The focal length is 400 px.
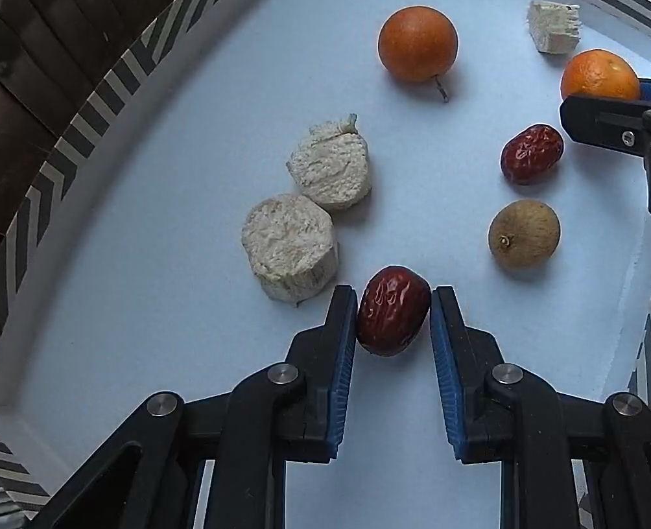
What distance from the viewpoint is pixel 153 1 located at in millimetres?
219

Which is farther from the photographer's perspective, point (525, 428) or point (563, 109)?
point (563, 109)

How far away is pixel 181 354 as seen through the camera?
0.461 feet

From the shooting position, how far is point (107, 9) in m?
0.191

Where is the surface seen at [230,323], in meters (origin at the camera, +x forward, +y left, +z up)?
(0.141, 0.034, -0.022)

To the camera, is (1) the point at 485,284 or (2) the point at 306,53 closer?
(1) the point at 485,284

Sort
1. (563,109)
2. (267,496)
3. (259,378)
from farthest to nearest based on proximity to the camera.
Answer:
1. (563,109)
2. (259,378)
3. (267,496)

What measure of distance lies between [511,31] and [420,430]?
185 millimetres

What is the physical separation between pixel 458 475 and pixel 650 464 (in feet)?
0.267

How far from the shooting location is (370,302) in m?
0.120

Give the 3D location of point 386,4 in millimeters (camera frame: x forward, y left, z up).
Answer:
(167, -27, 129)

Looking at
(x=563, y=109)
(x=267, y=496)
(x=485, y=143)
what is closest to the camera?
(x=267, y=496)

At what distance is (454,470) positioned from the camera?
0.401ft

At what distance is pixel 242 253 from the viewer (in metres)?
0.146

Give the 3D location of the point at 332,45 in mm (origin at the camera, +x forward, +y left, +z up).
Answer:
(164, -1, 99)

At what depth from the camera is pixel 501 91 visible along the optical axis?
0.151 metres

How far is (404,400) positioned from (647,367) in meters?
0.084

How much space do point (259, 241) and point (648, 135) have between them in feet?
0.395

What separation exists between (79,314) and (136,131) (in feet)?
0.272

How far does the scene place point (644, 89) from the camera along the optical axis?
0.107m

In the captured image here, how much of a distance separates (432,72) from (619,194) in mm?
97

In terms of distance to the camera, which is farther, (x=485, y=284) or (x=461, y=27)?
(x=461, y=27)

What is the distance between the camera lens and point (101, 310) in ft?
0.483
